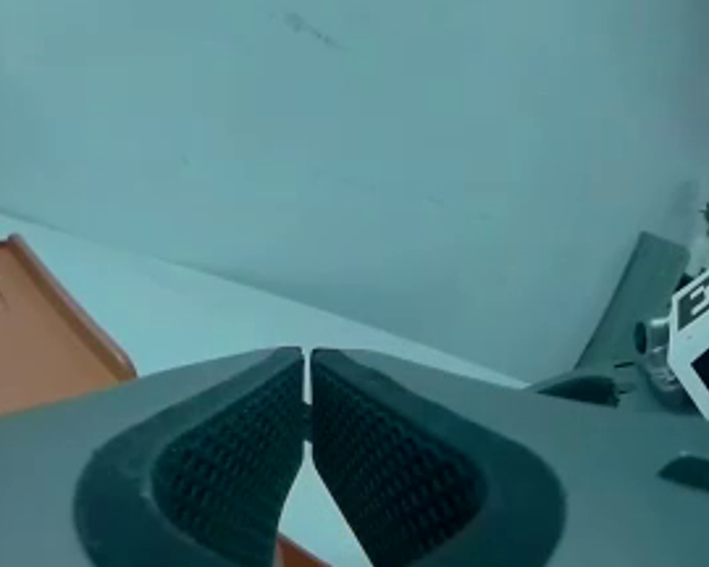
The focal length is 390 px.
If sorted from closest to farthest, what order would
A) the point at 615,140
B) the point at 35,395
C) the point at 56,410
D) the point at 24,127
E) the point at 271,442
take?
the point at 56,410 → the point at 271,442 → the point at 35,395 → the point at 24,127 → the point at 615,140

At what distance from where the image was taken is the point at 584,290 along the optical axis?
884mm

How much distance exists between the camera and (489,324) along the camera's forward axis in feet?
2.51

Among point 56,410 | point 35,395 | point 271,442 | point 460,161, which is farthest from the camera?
point 460,161

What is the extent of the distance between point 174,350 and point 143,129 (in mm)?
231

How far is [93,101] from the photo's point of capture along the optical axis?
1.059ft

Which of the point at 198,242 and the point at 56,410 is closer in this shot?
the point at 56,410

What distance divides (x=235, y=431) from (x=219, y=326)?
315 millimetres

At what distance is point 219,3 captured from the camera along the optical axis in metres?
0.33

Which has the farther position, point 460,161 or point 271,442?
point 460,161

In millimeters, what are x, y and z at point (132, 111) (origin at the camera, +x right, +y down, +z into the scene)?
(-232, -169, 345)

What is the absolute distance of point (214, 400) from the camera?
8.7cm

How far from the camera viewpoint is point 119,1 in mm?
283

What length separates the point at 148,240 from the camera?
42.0 centimetres

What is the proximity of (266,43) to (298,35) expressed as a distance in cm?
3.9

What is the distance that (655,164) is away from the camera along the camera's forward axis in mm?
835

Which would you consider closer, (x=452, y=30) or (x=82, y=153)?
(x=82, y=153)

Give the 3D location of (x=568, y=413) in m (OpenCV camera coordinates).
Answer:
(0.045, 0.029, 0.083)

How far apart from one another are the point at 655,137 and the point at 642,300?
392 millimetres

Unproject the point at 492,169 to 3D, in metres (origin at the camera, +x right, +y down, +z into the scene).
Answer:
(0.219, -0.168, 0.593)

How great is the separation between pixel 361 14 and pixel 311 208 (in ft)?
0.82

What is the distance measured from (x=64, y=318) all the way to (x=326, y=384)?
0.17 metres

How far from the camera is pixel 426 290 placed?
2.112 feet
